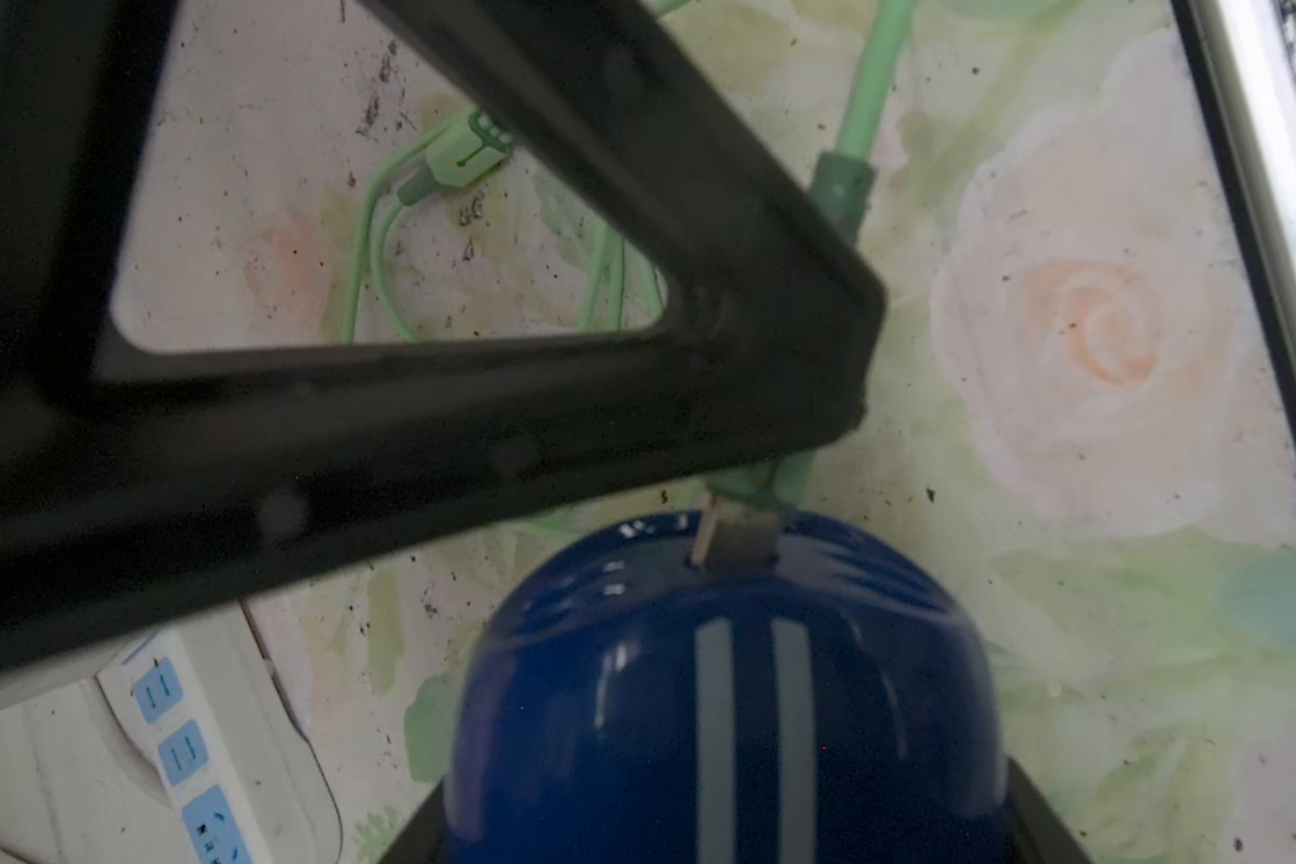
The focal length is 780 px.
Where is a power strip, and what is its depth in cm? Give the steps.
Pixel: (195, 698)
Opposite edges: (170, 803), (302, 737)
Size in pixels = √((302 − 170)² + (803 − 737)²) = 148 px
Physical size ≈ 5.6 cm
Depth = focal length × physical size ÷ size in pixels = 780 × 5.6 ÷ 148 = 29.5 cm
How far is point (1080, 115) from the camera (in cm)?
16.3
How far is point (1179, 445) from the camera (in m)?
0.161
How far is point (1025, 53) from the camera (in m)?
0.166
